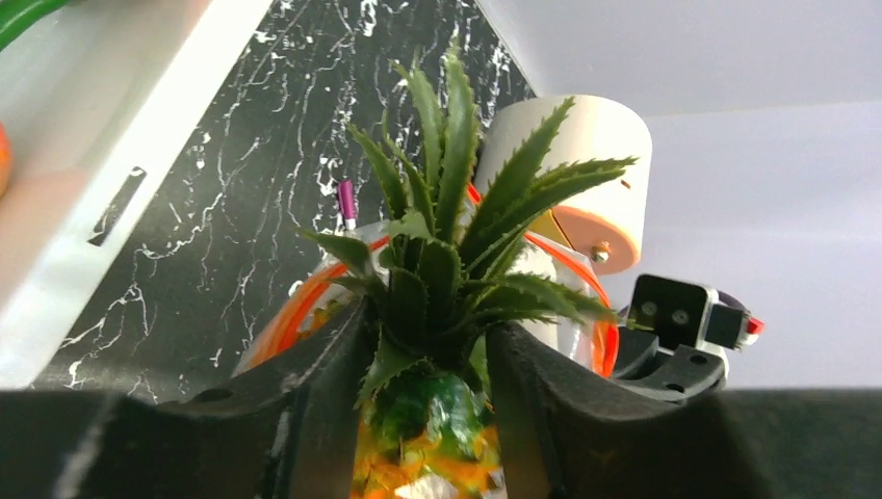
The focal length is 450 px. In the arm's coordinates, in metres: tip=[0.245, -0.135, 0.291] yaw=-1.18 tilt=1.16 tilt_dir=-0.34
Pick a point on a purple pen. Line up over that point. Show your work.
Purple pen: pixel (344, 187)
Spot straight below the gripper: (92, 254)
Offset right in the image ≈ 0.232 m
Offset up in the image ≈ 0.048 m
Image right, in the arm's axes = (cos(yaw), sin(yaw)) = (cos(-1.18), sin(-1.18)) = (0.381, -0.925)
Image up, in the arm's axes = (-sin(yaw), cos(yaw)) = (0.925, 0.381)
Move = offset right × image right + offset up × image up = 0.232 × (0.381, -0.925) + 0.048 × (0.925, 0.381) = (0.133, -0.196) m
Target = tip + move = (0.245, -0.135) + (0.133, -0.196) = (0.378, -0.331) m
Distance to move = √(0.133² + (-0.196)²) = 0.237 m
Lined up before moving (within 0.02 m)? 0.237 ≥ 0.02, so no
